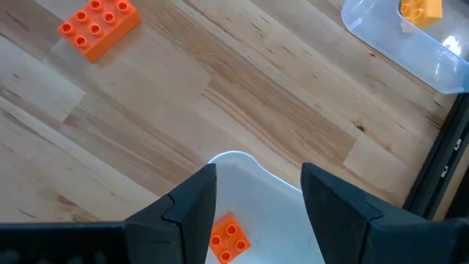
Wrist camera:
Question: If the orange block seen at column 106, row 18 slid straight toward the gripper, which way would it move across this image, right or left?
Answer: Right

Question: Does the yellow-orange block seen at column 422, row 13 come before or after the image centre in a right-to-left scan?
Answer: Before

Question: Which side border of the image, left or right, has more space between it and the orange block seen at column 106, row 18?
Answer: Right

